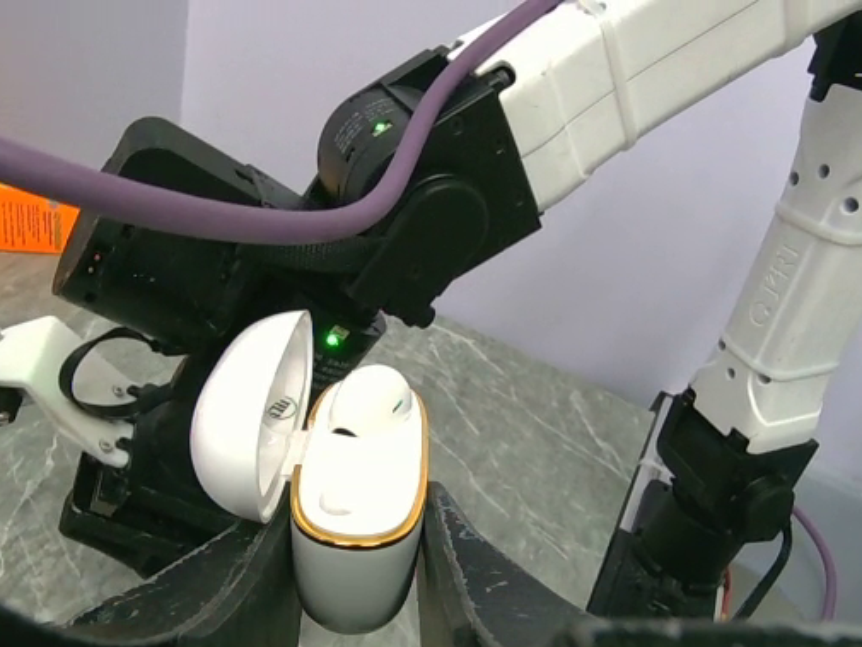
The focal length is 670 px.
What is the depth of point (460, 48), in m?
0.245
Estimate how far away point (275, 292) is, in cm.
25.1
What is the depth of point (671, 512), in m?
0.474
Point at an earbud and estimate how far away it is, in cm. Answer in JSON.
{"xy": [372, 402], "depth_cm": 12.7}
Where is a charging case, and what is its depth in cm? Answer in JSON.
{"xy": [357, 487], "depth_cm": 11.3}
